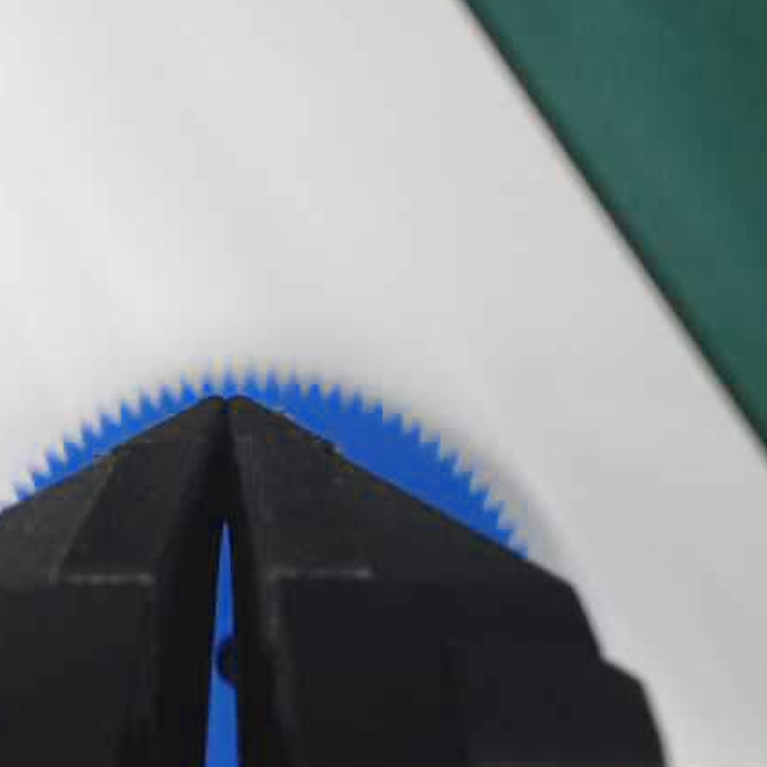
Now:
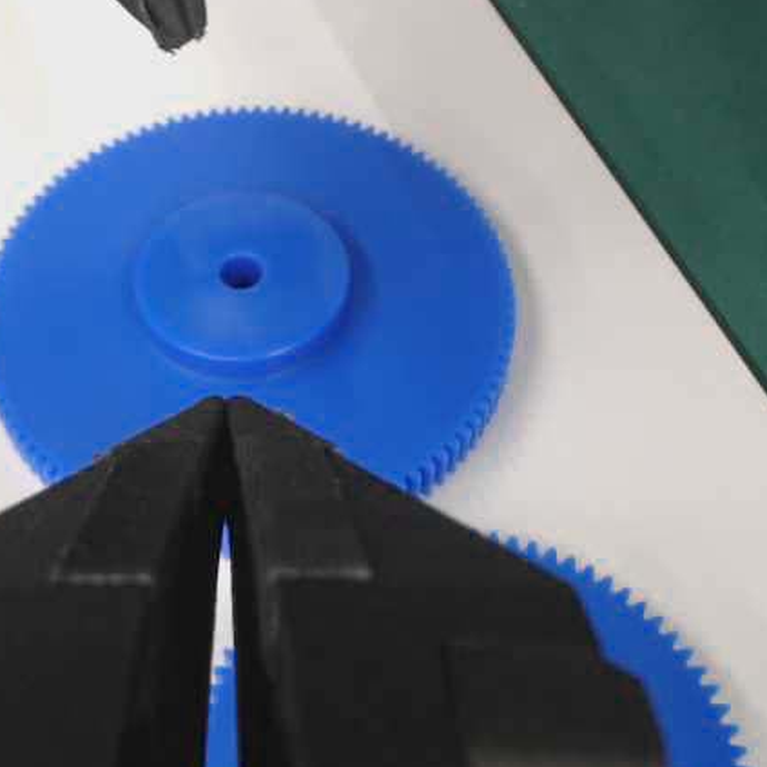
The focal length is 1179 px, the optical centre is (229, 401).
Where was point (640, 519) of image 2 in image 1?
[506, 474]
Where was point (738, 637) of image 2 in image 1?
[618, 602]
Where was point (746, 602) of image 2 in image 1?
[624, 561]
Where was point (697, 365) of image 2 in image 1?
[558, 280]
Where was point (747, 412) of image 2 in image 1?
[616, 333]
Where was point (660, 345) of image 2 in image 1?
[516, 258]
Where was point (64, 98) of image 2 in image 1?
out of view
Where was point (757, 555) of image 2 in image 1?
[633, 504]
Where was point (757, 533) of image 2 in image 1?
[632, 478]
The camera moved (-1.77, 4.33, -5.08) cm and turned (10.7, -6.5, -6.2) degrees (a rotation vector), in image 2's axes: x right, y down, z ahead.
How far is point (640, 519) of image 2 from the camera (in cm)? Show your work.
Same point in image 1: (506, 474)
Lens distortion: small
With the camera's turn undone = (506, 474) rotated by (-10.7, 6.5, 6.2) degrees = (641, 746)
Disparity in y = 746 - 519 = 227 px
Pixels from centre = 746 - 401 = 345 px
Depth = (focal length * move down - pixels from centre * move ahead) / disparity = (1179 * 4.33 - 345 * (-5.08)) / 227 = (5105.07 - (-1752.6)) / 227 = 6857.67 / 227 = 30.2 cm
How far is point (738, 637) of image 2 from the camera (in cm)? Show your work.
Same point in image 1: (618, 602)
Lens distortion: small
With the camera's turn undone = (618, 602) rotated by (-10.7, 6.5, 6.2) degrees = (760, 908)
Disparity in y = 908 - 637 = 271 px
Pixels from centre = 908 - 401 = 507 px
Depth = (focal length * move down - pixels from centre * move ahead) / disparity = (1179 * 4.33 - 507 * (-5.08)) / 271 = (5105.07 - (-2575.56)) / 271 = 7680.63 / 271 = 28.3 cm
